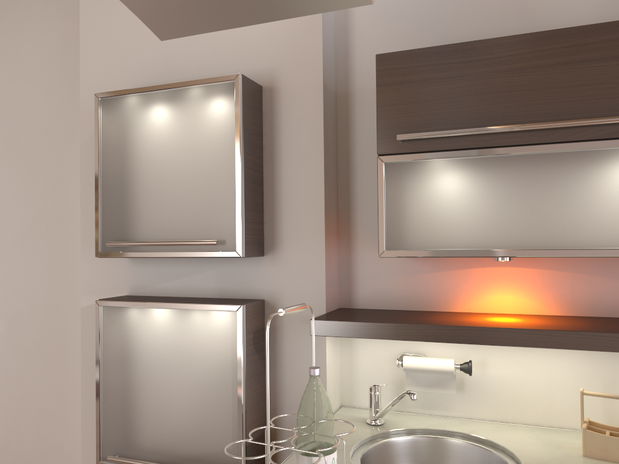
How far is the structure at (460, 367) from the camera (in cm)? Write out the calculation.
Endpoints: (397, 359), (472, 368)
Actual size ~ 24.9 cm
Size in the image = sqrt((472 - 397)**2 + (368 - 359)**2) = 76 px
Focal length ~ 540 px
Distance = focal length * actual size / size in the image = 540 * 24.9 / 76 = 176.9 cm
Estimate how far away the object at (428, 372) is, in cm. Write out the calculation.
Endpoints: (402, 368), (455, 372)
Actual size ~ 17.2 cm
Size in the image = sqrt((455 - 402)**2 + (372 - 368)**2) = 53 px
Distance = focal length * actual size / size in the image = 540 * 17.2 / 53 = 175.2 cm
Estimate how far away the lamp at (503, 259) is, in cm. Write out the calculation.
Endpoints: (493, 258), (512, 258)
Actual size ~ 5.6 cm
Size in the image = 512 - 493 = 19 px
Distance = focal length * actual size / size in the image = 540 * 5.6 / 19 = 159.2 cm
